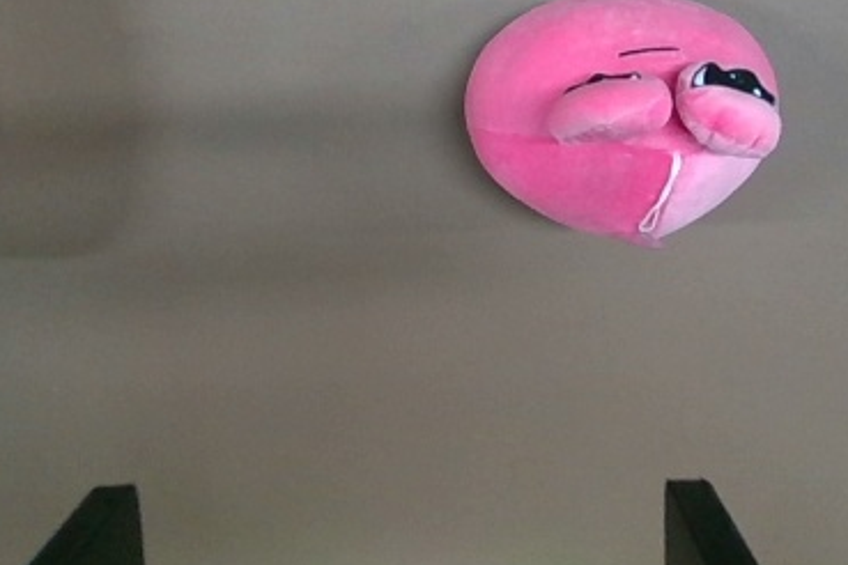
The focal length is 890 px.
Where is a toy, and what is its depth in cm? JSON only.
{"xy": [623, 104], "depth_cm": 43.3}
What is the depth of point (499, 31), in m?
0.612
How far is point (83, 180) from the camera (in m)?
0.651
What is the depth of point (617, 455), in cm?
68.3
